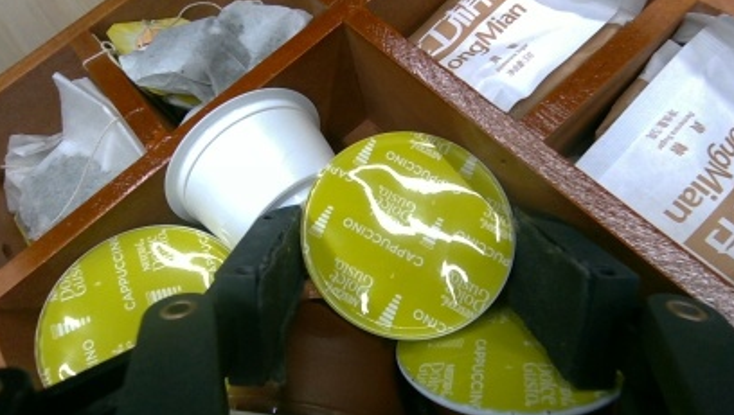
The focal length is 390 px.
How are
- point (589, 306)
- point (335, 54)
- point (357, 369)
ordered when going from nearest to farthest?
point (589, 306), point (357, 369), point (335, 54)

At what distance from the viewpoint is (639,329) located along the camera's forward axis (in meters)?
0.062

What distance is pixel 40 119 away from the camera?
0.132 m

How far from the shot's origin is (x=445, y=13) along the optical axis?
12.6 centimetres

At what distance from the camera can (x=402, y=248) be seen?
8.3 cm

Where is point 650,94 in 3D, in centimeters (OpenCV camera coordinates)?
(7.1, -2.9, 9.7)

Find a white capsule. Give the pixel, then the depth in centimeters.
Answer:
(241, 155), 9.9 centimeters

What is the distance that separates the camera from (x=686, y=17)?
9.6cm

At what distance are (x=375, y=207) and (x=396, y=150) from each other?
0.56 inches

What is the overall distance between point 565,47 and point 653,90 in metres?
0.026

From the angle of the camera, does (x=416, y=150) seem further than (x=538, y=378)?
Yes

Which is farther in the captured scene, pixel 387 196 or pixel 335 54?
pixel 335 54

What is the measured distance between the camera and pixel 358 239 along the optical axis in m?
0.085

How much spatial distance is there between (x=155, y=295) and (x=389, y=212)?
0.220ft

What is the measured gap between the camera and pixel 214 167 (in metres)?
0.101

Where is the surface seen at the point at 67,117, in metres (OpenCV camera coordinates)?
(-0.096, -0.029, 0.126)

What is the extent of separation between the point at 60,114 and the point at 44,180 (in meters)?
0.024

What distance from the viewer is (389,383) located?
0.085 m
